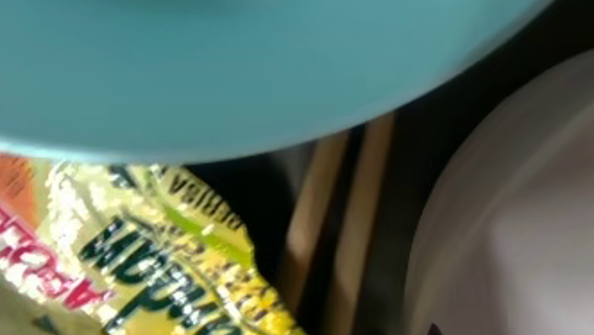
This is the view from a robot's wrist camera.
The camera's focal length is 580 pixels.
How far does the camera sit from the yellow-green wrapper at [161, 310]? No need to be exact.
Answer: around 117 mm
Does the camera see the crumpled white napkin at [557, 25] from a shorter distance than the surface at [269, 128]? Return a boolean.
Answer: no crumpled white napkin in this image
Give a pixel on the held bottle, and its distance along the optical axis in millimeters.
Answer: no held bottle in view
